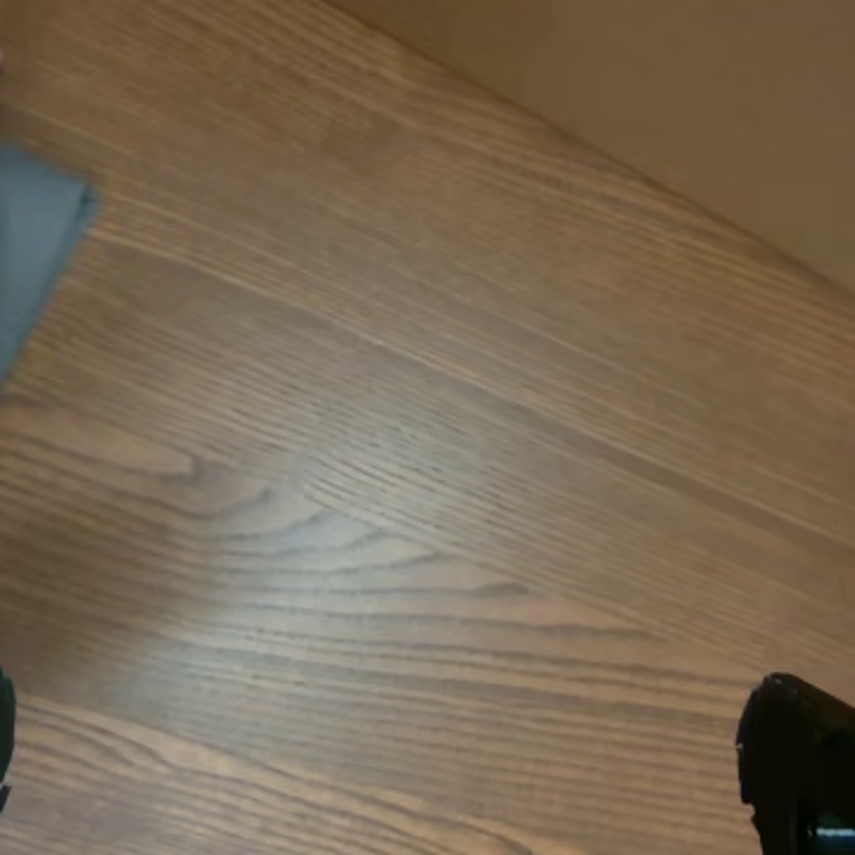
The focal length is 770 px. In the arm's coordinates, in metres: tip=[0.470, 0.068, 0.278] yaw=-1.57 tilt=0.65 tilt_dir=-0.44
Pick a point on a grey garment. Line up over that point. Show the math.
Grey garment: at (29, 226)
Going straight down, the gripper lands at: (189, 571)
Offset right in the image ≈ -0.076 m
Offset up in the image ≈ 0.148 m
Image right, in the arm's axes = (cos(yaw), sin(yaw)) = (cos(-1.57), sin(-1.57)) = (0.001, -1.000)
Image up, in the arm's axes = (-sin(yaw), cos(yaw)) = (1.000, 0.001)
Move = offset right · image right + offset up · image up = -0.076 · (0.001, -1.000) + 0.148 · (1.000, 0.001) = (0.148, 0.076) m
New position = tip + move = (0.470, 0.068) + (0.148, 0.076) = (0.618, 0.144) m
Distance to move = √(0.148² + 0.076²) = 0.166 m
Lined up before moving (within 0.02 m)? 0.166 ≥ 0.02, so no
